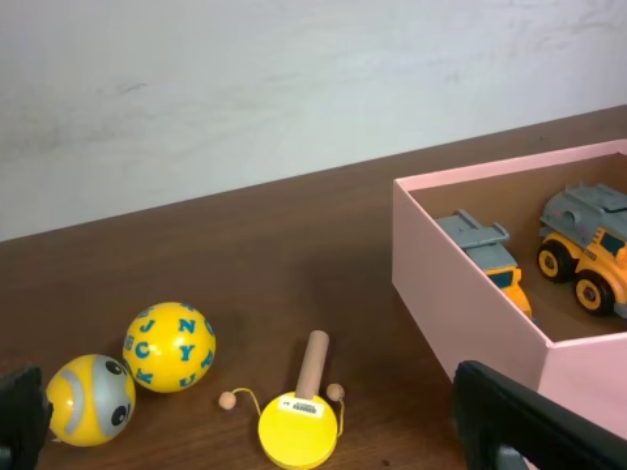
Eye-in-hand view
The distance separating the truck at (x=605, y=248) from the fingertips is 12.6 inches.
Lining up the fingers on the face ball at (x=90, y=391) means moving them 3.9 inches left and 5.1 inches down.
From where the picture was taken, the face ball at (x=90, y=391) is about 10.3 inches away.
